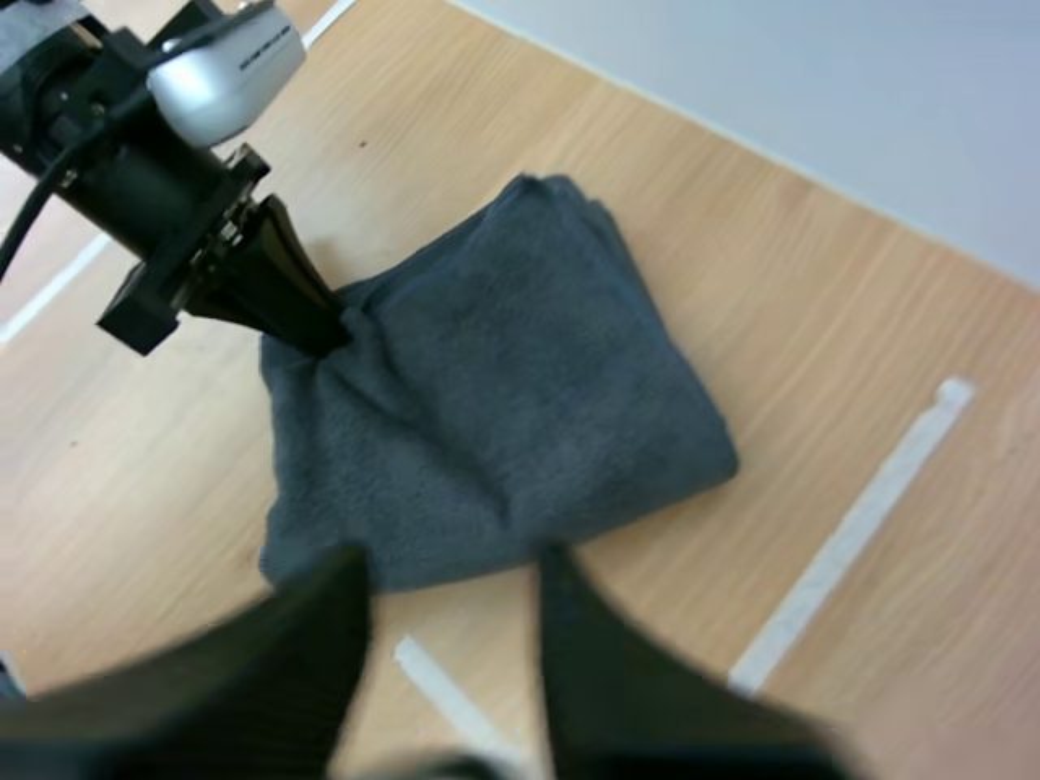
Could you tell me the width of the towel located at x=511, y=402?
around 20.8 cm
